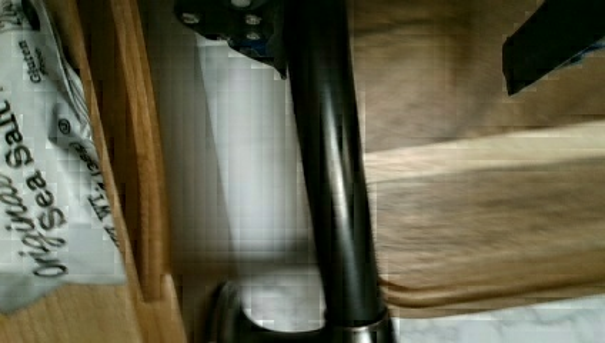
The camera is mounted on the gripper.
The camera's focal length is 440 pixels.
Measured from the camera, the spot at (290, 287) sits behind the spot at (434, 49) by 3.1 cm.
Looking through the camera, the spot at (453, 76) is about 20.8 cm away.
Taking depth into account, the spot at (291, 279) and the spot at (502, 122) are 13.3 cm apart.
